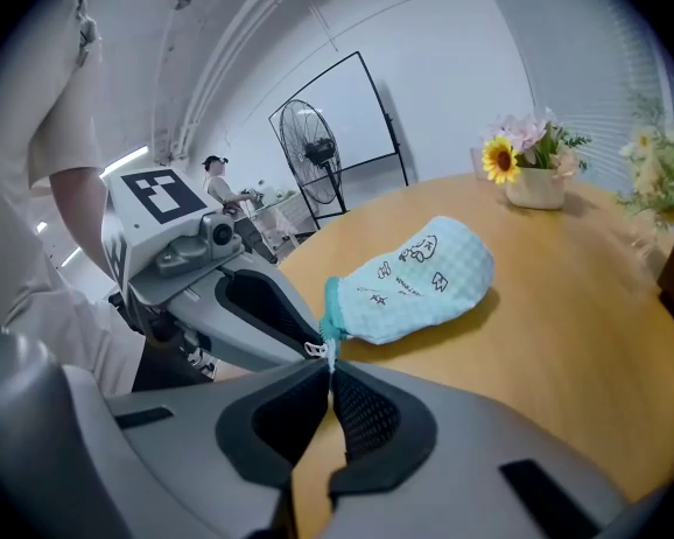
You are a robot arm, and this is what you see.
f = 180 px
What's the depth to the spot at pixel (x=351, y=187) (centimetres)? 191.6 centimetres
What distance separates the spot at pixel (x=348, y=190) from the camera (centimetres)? 196.9 centimetres
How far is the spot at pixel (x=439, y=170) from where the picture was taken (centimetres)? 138.1 centimetres
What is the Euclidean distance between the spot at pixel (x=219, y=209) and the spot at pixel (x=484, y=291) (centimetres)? 24.0 centimetres
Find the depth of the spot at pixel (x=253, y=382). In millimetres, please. 66 millimetres
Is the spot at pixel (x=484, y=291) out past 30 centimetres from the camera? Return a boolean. False
